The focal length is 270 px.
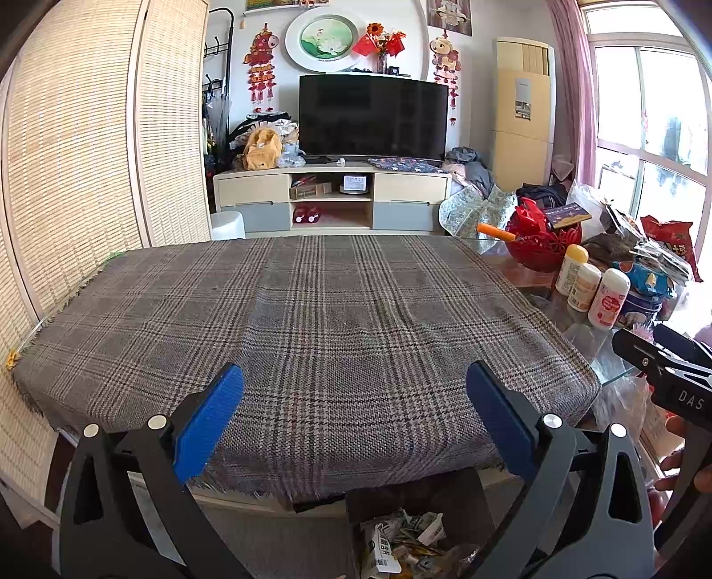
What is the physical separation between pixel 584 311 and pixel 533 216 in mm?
266

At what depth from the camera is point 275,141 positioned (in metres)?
1.466

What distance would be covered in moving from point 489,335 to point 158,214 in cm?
103.9

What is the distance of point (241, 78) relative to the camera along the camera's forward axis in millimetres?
1511

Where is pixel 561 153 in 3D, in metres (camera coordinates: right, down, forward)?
(1.552, -1.014, 1.455)

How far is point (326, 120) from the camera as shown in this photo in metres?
1.650

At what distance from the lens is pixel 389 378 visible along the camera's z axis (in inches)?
11.24

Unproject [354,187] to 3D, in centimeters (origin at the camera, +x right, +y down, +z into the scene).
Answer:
(-1.1, -60.7, 159.7)

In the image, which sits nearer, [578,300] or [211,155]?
[578,300]

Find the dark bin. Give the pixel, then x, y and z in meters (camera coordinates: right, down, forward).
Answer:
[463, 488], at (0.151, 0.283, 0.288)

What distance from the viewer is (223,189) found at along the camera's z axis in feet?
4.826

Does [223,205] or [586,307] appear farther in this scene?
[223,205]

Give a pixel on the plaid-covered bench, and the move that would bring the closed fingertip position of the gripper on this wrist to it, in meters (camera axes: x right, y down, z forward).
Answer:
(312, 321), offset (-0.060, 0.011, 0.239)

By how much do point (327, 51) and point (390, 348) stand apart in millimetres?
2181

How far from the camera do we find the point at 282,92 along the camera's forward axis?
5.358 ft

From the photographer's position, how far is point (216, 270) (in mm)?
495

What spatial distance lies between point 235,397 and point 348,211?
190.7 centimetres

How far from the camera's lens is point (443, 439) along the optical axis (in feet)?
0.717

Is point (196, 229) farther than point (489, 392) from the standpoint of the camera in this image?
Yes
